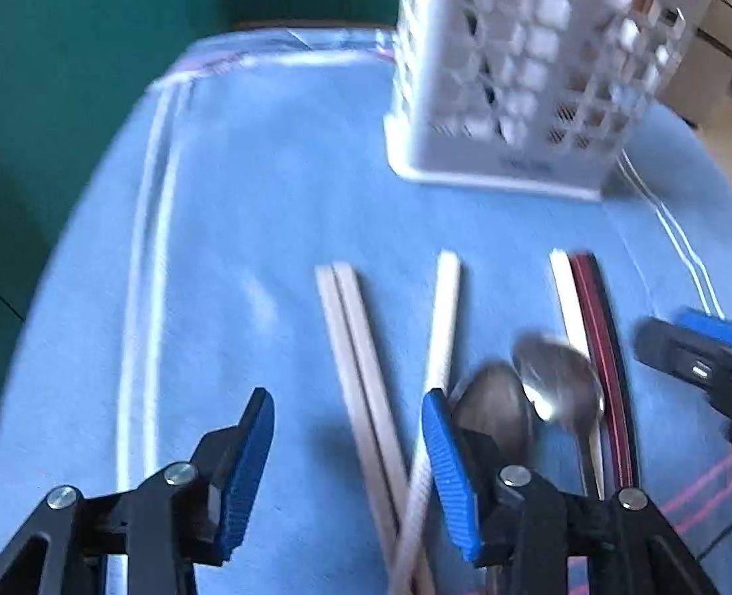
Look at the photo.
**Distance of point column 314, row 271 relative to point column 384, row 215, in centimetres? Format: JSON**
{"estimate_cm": 4.8}

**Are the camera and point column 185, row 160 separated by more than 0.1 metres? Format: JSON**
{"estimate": true}

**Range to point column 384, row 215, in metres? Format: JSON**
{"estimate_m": 0.196}

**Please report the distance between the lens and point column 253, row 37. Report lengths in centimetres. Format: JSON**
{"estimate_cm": 29.0}

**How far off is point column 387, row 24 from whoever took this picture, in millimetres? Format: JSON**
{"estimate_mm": 1418}

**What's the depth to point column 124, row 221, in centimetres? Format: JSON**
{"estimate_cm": 17.9}

